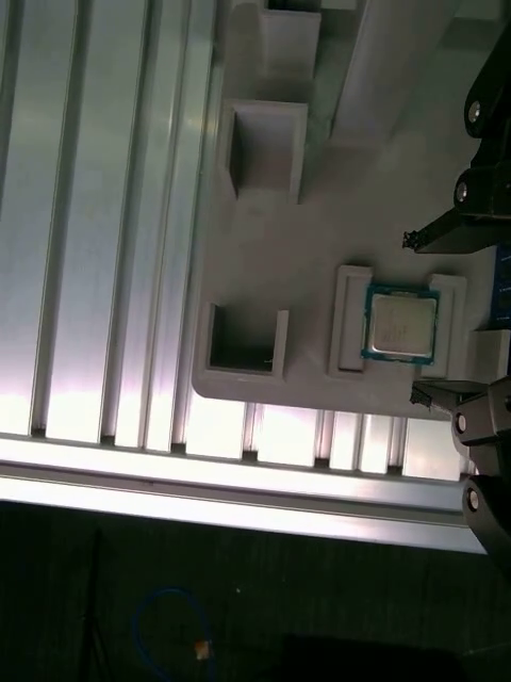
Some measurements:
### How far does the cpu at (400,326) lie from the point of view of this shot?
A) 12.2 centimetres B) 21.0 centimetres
B

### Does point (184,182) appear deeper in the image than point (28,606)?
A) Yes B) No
B

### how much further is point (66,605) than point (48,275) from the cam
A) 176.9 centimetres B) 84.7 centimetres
B

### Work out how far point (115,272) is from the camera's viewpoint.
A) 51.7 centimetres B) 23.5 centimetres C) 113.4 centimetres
B

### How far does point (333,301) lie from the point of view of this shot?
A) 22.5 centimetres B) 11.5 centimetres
A

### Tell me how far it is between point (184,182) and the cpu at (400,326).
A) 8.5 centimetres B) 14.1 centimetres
B

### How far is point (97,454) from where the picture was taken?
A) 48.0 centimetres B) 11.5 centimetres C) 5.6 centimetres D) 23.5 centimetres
D

